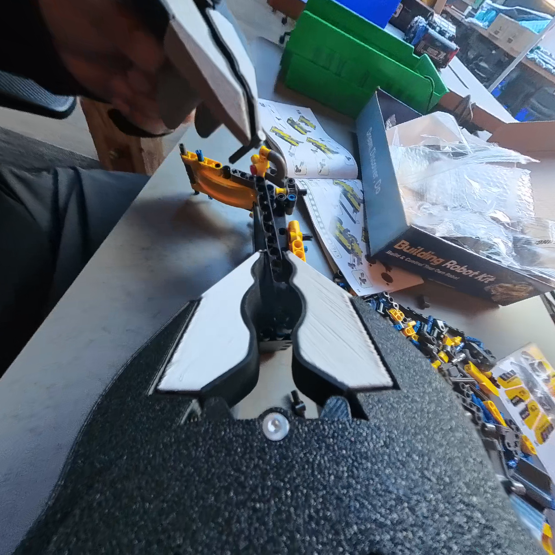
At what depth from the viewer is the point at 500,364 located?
0.888 ft

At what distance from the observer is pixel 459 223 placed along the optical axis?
308 mm

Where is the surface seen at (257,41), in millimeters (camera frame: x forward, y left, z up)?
(515, 44, 522)

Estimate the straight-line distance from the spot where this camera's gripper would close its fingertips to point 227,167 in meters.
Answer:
0.096

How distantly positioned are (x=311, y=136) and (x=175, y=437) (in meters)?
0.422

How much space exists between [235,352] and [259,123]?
0.135 m

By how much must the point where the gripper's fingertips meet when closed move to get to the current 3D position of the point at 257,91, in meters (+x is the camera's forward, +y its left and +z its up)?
(0.248, 0.034, 0.306)

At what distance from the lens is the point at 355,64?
397 millimetres

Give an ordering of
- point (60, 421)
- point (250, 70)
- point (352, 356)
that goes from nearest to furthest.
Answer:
point (352, 356) < point (60, 421) < point (250, 70)

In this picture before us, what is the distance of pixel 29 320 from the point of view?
7.70 inches

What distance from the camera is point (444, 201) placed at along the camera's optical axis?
0.363 m

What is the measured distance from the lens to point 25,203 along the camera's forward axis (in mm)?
263

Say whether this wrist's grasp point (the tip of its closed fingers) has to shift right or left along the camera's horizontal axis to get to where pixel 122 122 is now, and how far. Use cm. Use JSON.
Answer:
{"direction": "left", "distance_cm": 13.8}

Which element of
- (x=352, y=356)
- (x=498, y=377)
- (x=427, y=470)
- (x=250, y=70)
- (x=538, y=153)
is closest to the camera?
(x=427, y=470)

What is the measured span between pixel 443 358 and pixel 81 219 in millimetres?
428

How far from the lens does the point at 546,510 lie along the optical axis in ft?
0.656

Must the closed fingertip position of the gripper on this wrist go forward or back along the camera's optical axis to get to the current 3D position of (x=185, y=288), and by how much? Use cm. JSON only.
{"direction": "forward", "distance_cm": 4.0}

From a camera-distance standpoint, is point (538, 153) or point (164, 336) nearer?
point (164, 336)

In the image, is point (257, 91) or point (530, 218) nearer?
point (530, 218)

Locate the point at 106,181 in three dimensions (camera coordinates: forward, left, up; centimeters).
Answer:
(31.2, 23.0, 12.9)

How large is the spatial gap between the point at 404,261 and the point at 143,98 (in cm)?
28.9

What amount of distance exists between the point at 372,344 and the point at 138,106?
23.6 cm

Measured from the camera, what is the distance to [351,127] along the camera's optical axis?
45.5 centimetres

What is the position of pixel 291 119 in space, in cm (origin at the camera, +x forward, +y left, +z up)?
(38.6, -2.3, 26.2)

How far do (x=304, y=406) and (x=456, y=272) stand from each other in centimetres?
23.7

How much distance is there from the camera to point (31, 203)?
26.7 cm
